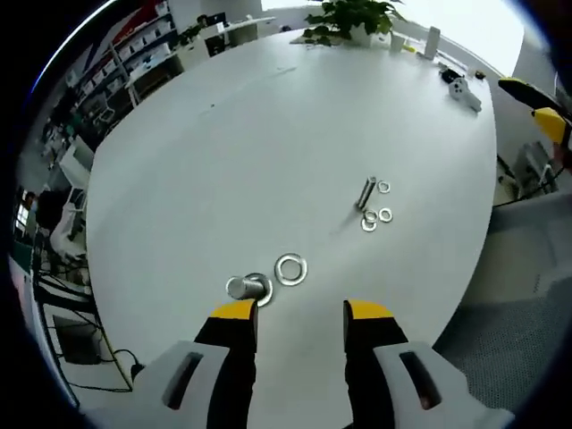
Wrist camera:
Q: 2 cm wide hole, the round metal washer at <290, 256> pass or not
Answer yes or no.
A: no
